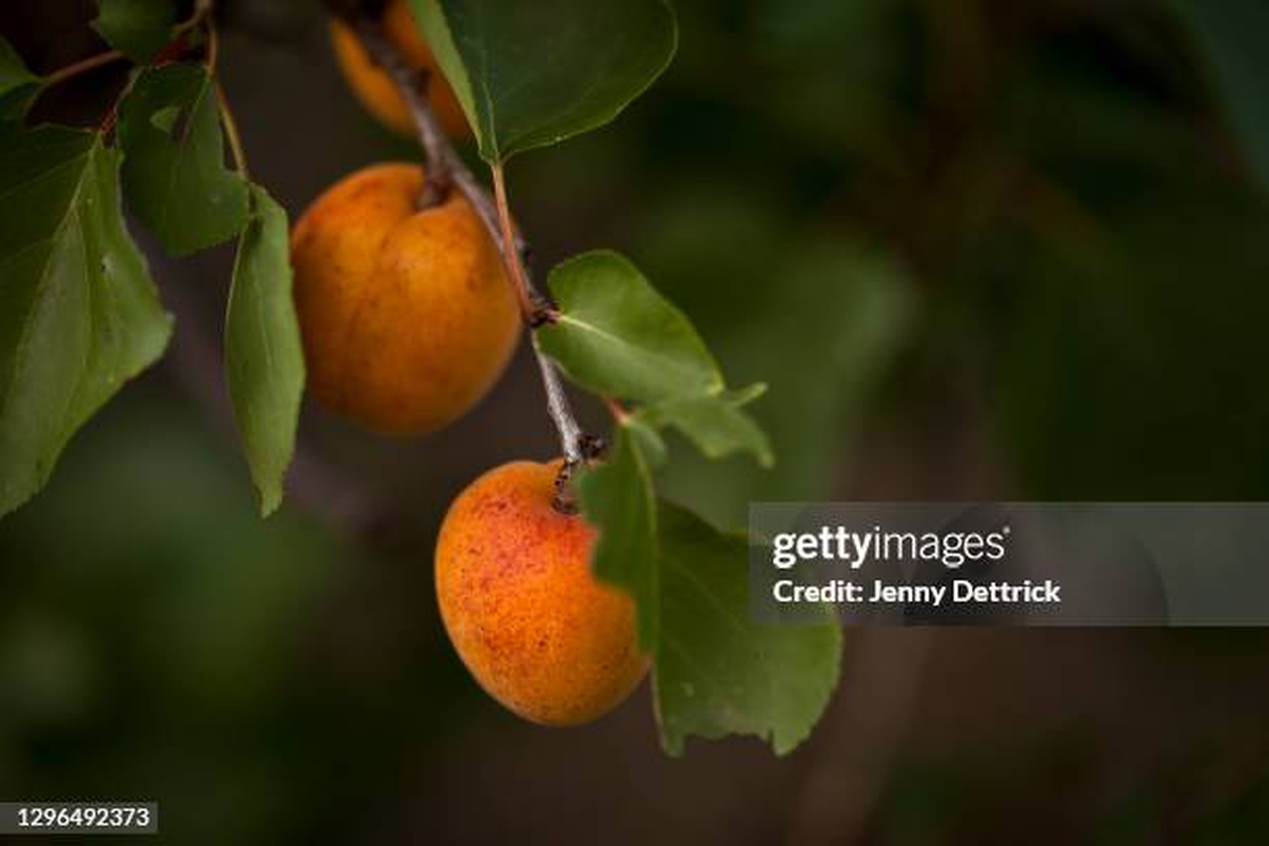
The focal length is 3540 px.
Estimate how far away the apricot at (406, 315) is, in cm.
65.3
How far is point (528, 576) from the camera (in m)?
0.613
